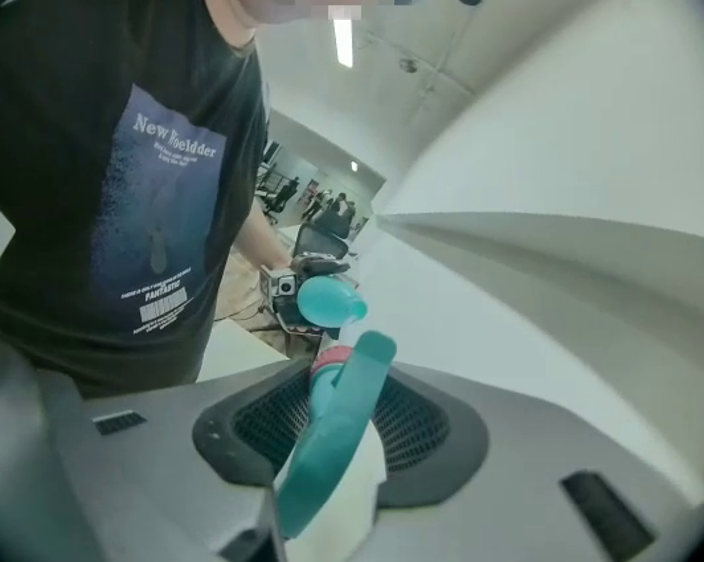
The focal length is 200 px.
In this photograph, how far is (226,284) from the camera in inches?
71.59

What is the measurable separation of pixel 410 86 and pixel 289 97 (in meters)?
2.124

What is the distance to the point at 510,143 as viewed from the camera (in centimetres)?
45.0

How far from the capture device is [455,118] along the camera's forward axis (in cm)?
148.4

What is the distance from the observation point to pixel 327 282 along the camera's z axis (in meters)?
0.283

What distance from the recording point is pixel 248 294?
6.319ft

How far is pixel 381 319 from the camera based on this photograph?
1.073m

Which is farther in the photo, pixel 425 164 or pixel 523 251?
pixel 425 164

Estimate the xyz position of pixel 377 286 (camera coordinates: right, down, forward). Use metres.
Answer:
(0.187, 0.039, 1.449)

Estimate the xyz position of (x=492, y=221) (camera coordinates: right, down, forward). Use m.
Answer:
(0.367, -0.148, 0.450)

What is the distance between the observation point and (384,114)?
2.647m

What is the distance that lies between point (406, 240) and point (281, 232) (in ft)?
3.821

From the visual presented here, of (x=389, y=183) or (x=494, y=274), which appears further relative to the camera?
(x=389, y=183)

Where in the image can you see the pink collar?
(332, 357)

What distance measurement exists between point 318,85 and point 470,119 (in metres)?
3.050

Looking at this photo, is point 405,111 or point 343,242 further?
point 405,111

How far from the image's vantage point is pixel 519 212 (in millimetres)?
320

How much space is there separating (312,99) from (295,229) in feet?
8.205
